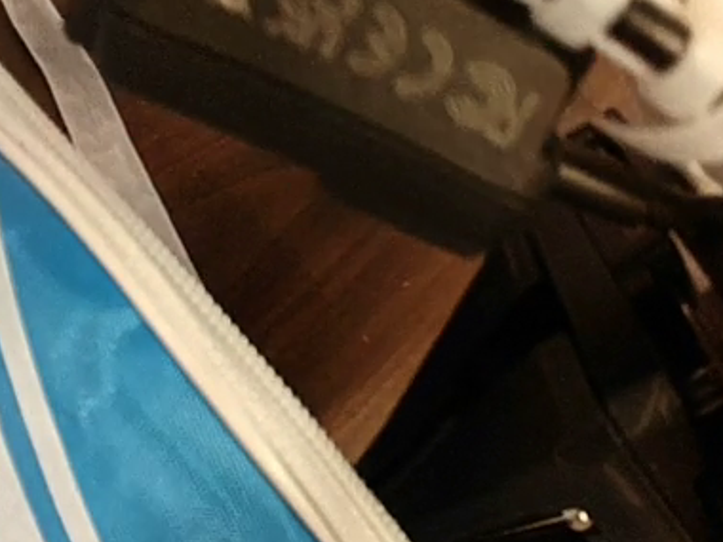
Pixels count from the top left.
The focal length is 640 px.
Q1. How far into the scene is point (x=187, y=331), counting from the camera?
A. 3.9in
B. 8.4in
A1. A

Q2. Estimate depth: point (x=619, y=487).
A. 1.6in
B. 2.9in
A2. B

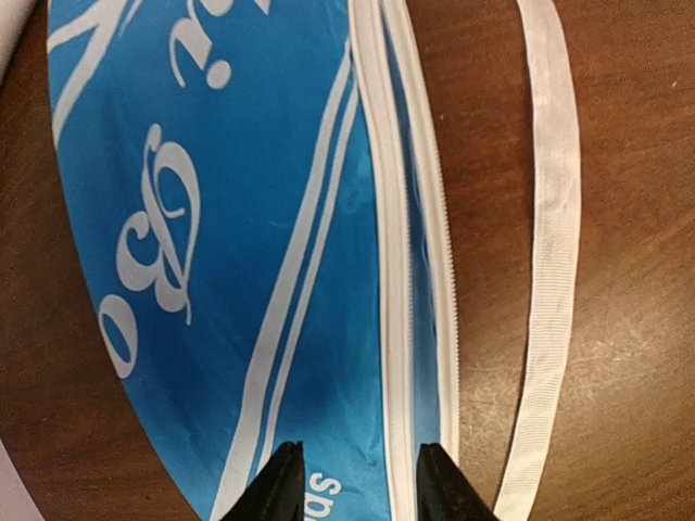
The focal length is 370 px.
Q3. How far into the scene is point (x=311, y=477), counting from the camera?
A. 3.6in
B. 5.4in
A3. B

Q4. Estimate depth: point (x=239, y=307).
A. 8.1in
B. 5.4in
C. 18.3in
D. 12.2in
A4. B

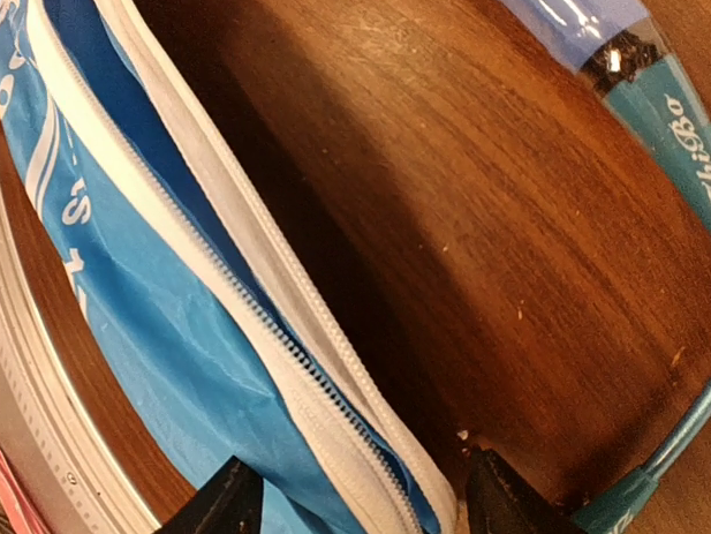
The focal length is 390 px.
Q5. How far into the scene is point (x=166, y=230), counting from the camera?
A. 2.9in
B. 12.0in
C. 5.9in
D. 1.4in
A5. A

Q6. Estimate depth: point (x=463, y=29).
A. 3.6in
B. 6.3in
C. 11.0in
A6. A

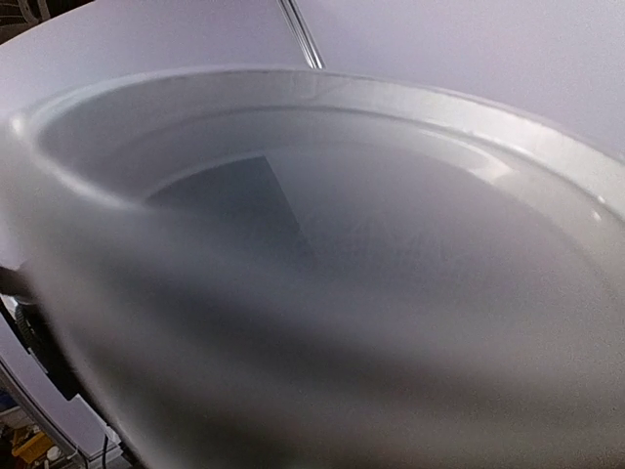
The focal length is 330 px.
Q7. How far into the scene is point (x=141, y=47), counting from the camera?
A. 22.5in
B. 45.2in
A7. A

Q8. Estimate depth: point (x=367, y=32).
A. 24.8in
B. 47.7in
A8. A

